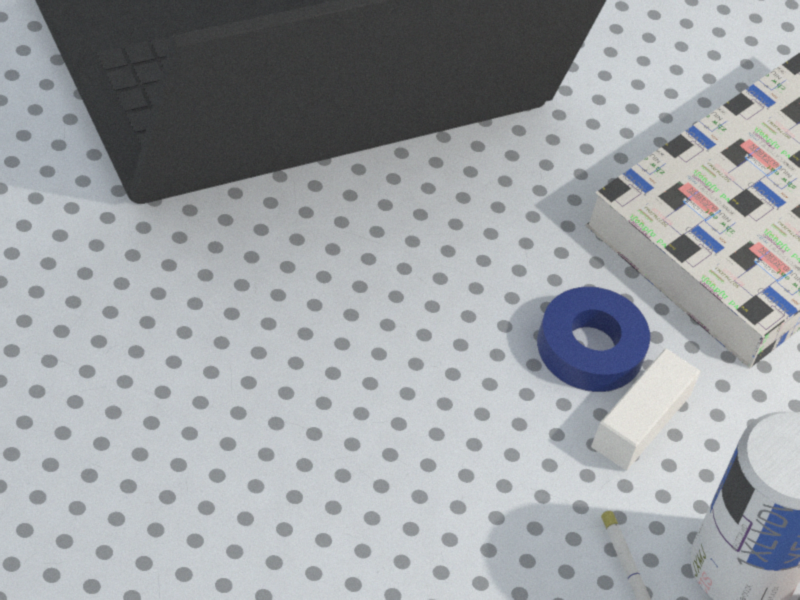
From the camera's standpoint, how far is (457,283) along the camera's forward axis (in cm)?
156.5

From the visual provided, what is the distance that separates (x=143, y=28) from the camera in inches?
64.74

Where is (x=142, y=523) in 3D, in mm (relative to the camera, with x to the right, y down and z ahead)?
(-150, 130, 1422)

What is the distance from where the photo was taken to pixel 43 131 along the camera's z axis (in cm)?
159.2

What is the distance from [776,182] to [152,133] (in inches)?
16.52

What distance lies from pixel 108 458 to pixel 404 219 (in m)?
0.271

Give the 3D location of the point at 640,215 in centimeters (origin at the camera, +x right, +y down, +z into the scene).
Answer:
(15.5, -5.4, 157.7)

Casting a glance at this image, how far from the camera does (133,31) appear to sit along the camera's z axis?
1641 mm

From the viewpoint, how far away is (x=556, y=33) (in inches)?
61.87

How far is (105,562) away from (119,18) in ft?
1.376

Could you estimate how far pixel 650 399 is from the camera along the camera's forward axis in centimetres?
149.5

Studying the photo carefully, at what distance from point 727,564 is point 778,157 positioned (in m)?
0.333

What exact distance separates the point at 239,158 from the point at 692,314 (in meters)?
0.308

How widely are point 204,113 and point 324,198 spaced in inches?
5.41

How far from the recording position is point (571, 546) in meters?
1.455

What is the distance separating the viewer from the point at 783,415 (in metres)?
1.383

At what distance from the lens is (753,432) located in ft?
4.504

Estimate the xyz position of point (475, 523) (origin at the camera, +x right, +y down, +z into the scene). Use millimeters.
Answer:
(45, 133, 1455)
